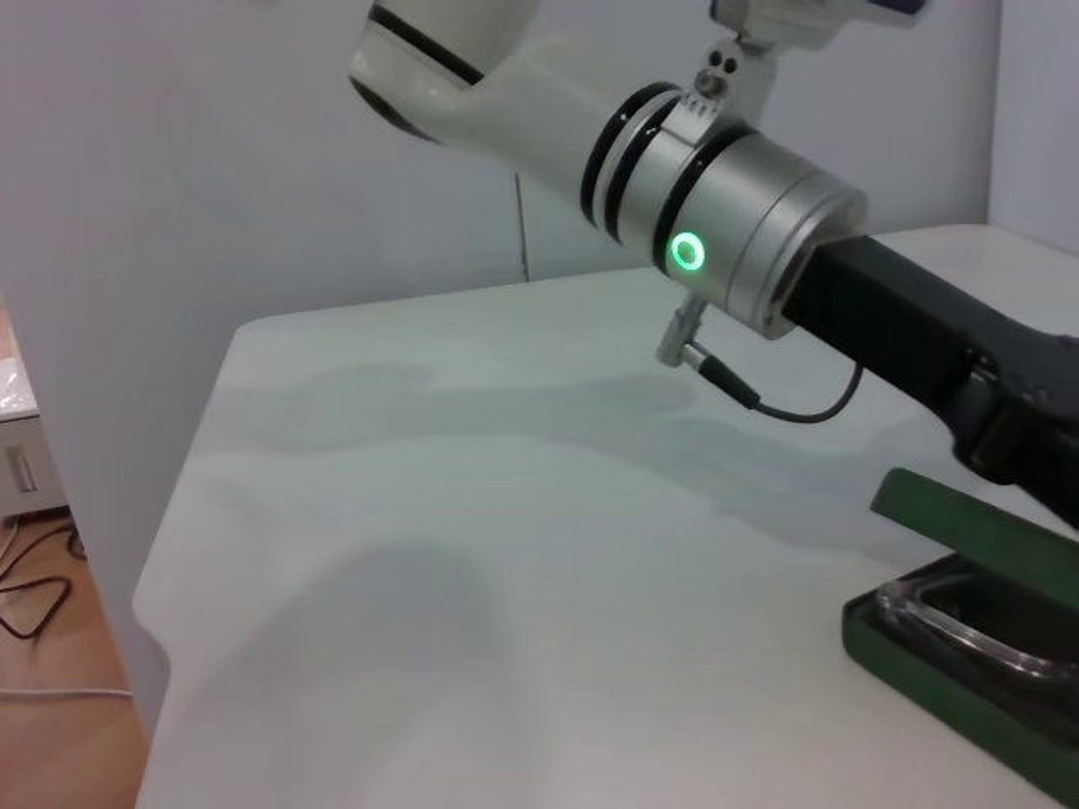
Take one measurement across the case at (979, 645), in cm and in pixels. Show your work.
Actual size ≈ 6.8 cm
Opposite edges: (946, 722), (1032, 525)
Size in the image = √((1032 − 946)² + (722 − 525)²) = 215 px
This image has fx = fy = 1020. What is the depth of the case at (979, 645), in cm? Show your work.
Depth = focal length × actual size ÷ size in the image = 1020 × 6.8 ÷ 215 = 32.3 cm
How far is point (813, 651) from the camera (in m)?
0.343
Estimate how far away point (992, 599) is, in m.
0.338
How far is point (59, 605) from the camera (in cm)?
200.8
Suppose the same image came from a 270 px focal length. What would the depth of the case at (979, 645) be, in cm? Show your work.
Depth = focal length × actual size ÷ size in the image = 270 × 6.8 ÷ 215 = 8.5 cm
